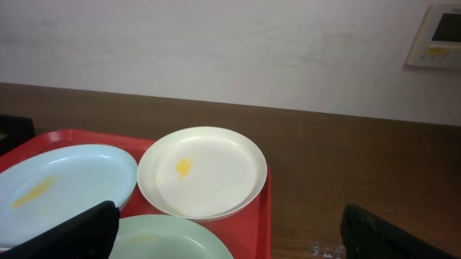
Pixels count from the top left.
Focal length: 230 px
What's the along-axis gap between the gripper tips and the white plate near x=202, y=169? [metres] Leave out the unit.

0.231

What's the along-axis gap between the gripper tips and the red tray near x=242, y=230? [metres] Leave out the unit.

0.132

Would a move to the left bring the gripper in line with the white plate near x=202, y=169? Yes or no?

yes

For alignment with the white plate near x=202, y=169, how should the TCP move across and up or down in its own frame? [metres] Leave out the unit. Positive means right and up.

-0.041, -0.136

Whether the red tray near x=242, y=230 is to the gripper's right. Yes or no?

yes

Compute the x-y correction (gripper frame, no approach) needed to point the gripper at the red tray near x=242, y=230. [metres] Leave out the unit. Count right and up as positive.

0.016, -0.156

